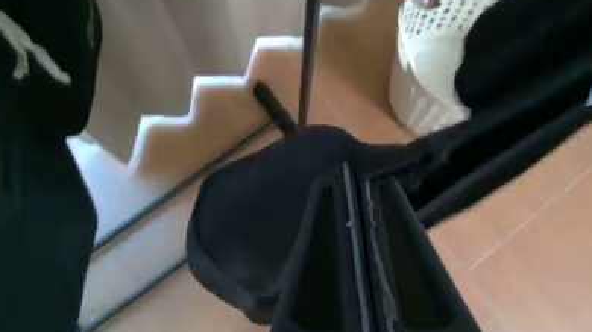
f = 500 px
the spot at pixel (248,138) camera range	1.37 metres
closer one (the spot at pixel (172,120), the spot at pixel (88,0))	The spot at pixel (88,0)
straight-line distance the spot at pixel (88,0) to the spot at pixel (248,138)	0.68 metres
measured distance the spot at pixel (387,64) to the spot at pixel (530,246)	0.65 metres
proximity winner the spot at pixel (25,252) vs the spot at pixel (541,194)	The spot at pixel (25,252)
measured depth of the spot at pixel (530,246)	1.29 metres
